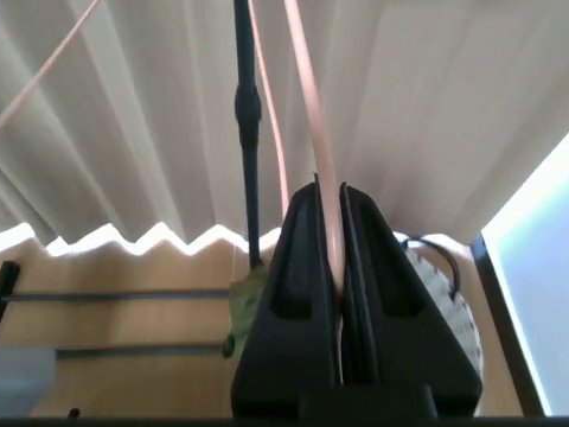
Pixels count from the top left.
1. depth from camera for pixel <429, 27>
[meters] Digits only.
0.717
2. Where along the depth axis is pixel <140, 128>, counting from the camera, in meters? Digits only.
0.887
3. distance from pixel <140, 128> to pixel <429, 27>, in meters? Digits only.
0.646
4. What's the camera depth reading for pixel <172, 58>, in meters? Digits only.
0.738
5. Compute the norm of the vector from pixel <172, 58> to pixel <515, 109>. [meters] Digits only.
0.748
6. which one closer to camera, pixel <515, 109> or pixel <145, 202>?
pixel <515, 109>
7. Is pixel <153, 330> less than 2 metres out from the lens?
Yes
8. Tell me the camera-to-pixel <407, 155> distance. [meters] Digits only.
0.990
